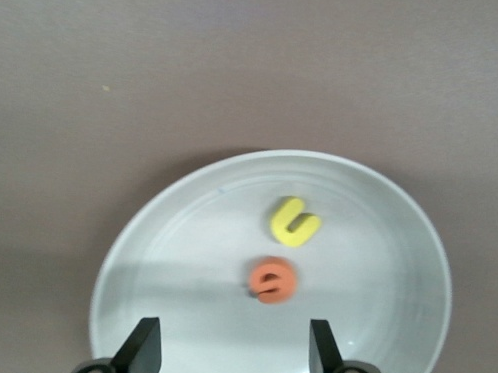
Operator: I'm trying to aim at the beige plate located at (379, 257) — tell me the sideways and up/down shift. In cm, please. Number only. Count right and down as positive.
Robot: (8.1, -1.6)
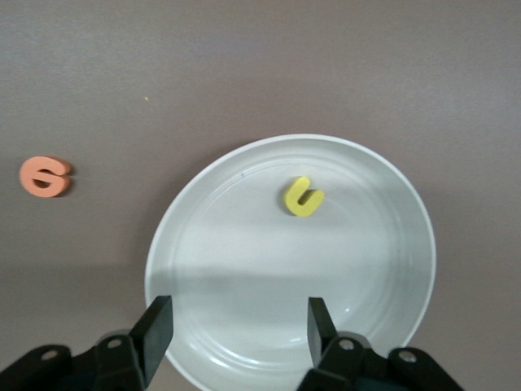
Operator: I'm trying to aim at the beige plate located at (203, 327) — tell me the sideways and up/down shift. In cm, please. Number only. Count right and down as positive.
Robot: (-3.1, 4.1)
